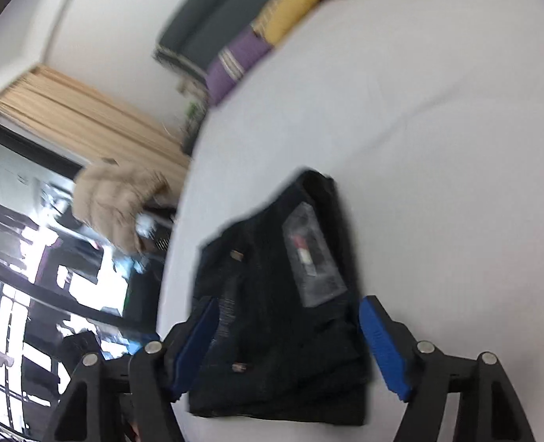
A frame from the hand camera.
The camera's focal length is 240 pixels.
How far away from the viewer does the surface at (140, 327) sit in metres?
1.173 metres.

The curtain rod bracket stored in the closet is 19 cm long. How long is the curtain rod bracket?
The curtain rod bracket is 19 cm long.

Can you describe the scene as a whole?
A dark piece of clothing lies folded on a broad white surface that looks like a bed, with colored cushions at the far end. The black fingers of a gripper reach in from the bottom edge. To the left, there is a beige bundle of fabric and a blurry, cluttered area with bright light.

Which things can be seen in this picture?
A folded dark garment, a white bed-like surface, some cushions, a beige bundle of fabric, and a dark two-fingered gripper are in view.

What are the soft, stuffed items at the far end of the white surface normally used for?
They look like pillows or cushions, which are normally used for resting or supporting the head or back.

